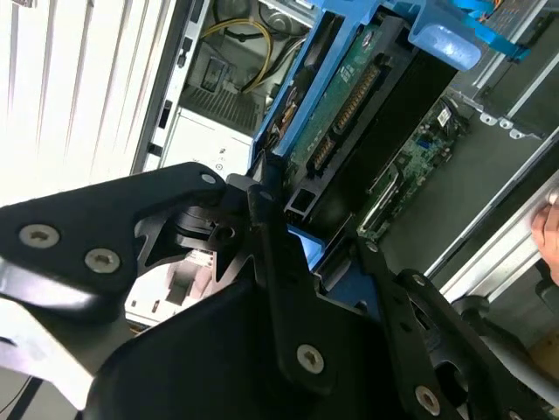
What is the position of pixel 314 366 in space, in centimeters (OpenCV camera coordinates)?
(0.7, 2.9, 6.4)

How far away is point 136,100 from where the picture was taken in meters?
0.462

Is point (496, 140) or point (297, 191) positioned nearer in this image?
point (297, 191)

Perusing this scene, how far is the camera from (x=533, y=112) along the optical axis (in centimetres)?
32.2

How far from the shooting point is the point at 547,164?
315 mm

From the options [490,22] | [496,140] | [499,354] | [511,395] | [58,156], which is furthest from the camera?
[499,354]

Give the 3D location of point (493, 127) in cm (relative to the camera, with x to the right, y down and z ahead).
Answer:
(25.3, -9.5, 40.4)

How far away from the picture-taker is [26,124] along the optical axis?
481mm

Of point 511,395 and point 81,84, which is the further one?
point 81,84

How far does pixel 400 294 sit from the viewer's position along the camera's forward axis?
0.099 m

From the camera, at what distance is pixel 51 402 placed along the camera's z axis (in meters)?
1.405

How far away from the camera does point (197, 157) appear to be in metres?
0.331

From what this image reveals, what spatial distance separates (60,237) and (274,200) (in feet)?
0.206

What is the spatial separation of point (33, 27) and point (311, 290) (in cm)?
51.2

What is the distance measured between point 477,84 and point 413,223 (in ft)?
0.714

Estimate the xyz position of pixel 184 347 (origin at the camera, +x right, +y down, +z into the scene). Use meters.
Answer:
(-0.017, 0.025, 0.063)

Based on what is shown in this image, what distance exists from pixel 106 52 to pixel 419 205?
459 millimetres

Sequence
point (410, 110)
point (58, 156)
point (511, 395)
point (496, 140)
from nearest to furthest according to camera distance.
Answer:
1. point (511, 395)
2. point (410, 110)
3. point (496, 140)
4. point (58, 156)

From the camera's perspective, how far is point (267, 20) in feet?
1.301

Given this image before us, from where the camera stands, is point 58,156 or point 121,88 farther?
point 58,156

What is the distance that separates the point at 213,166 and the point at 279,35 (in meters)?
0.187

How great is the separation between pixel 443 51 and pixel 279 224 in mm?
66

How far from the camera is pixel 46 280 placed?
0.194ft
